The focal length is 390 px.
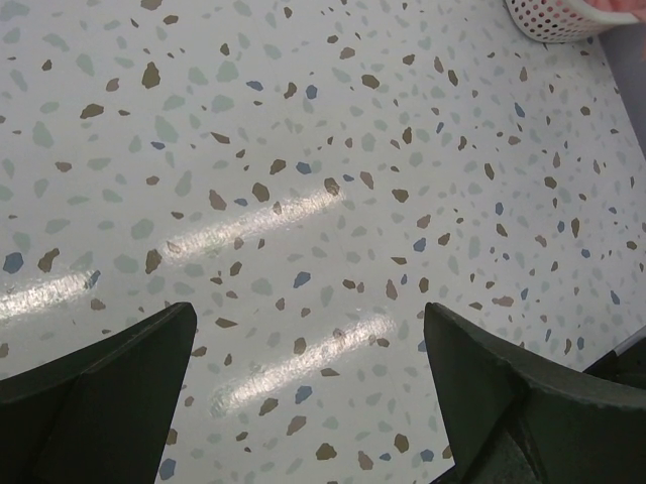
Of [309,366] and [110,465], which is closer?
[110,465]

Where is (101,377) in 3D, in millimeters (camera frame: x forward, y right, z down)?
(86, -50, 29)

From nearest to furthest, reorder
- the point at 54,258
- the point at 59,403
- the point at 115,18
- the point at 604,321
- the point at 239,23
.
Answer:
the point at 59,403 → the point at 54,258 → the point at 115,18 → the point at 239,23 → the point at 604,321

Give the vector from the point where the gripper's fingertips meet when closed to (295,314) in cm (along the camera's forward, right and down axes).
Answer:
(21.1, -2.3, 3.8)

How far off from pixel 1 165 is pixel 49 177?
0.105 ft

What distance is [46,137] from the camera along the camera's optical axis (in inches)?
12.11

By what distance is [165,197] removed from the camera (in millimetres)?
333

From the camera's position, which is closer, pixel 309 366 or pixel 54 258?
pixel 54 258

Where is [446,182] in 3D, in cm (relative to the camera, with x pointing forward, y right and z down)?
(43.9, 13.1, -7.1)

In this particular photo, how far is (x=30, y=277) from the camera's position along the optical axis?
0.958ft

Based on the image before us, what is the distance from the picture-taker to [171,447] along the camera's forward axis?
31.0 centimetres

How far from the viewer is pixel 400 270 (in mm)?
404

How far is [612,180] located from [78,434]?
65.3 centimetres

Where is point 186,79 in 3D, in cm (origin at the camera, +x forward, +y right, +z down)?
(35.2, -12.9, -15.0)

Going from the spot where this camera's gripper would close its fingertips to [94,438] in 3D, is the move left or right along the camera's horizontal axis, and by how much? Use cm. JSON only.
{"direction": "left", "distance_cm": 4.2}

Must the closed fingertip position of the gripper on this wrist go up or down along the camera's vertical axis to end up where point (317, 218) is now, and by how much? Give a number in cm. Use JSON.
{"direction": "up", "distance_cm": 5.0}

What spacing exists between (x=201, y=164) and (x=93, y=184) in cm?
8.7

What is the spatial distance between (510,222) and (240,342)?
1.101 feet

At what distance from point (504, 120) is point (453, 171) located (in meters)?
0.111

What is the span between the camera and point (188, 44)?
1.173 ft

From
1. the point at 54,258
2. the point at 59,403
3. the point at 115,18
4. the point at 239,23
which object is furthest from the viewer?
the point at 239,23

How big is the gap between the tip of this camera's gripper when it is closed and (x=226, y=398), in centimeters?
22.3

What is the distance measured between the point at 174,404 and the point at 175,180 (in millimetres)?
250

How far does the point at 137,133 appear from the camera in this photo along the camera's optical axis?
0.332m

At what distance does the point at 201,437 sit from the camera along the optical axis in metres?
0.318

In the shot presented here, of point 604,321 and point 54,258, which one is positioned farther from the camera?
point 604,321

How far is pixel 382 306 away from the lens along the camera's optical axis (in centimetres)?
39.1
